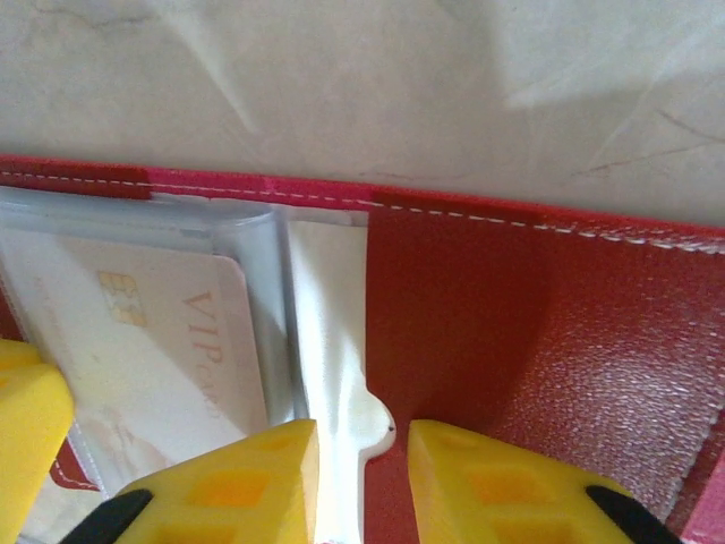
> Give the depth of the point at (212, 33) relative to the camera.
Roughly 0.069 meters from the viewpoint.
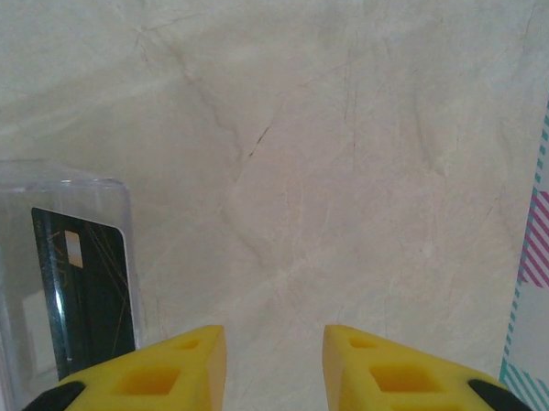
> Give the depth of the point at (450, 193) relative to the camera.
Roughly 0.253 meters from the viewpoint.
